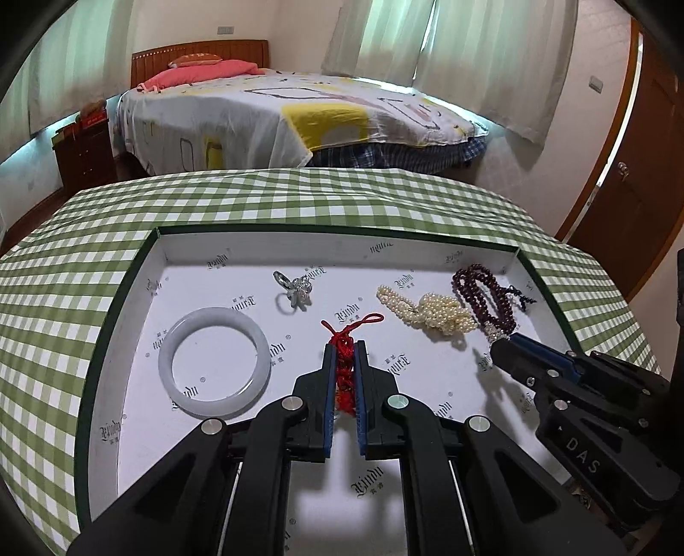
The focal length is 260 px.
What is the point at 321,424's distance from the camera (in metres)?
0.070

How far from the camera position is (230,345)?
0.480 ft

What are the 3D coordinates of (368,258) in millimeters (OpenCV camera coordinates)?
(18, -22, 210)

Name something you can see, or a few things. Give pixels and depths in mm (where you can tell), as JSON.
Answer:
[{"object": "silver ring", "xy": [294, 291]}, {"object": "red knotted cord ornament", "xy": [345, 372]}, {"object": "pearl strand", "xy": [432, 314]}, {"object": "wooden door", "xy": [641, 171]}, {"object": "bed", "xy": [299, 111], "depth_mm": 368}, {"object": "green-and-white checked tablecloth", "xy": [299, 197], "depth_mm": 271}]

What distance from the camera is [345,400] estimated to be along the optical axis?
114 millimetres

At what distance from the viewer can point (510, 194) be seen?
1.366m

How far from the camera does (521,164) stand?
3.984ft

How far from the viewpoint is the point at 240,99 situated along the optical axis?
15.54 inches

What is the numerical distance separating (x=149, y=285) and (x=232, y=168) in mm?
416

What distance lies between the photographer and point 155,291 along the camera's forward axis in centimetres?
15.9

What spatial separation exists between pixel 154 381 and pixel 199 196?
217mm

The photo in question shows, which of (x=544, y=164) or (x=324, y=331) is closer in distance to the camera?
(x=324, y=331)

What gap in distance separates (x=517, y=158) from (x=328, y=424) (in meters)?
1.759

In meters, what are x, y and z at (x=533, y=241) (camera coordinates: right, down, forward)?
(0.283, -0.067, 0.319)

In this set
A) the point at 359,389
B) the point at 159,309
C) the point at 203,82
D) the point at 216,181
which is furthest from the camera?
the point at 203,82

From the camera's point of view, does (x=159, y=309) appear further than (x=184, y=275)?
No

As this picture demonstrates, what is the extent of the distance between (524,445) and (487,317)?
106 mm

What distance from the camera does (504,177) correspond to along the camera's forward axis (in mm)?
1333
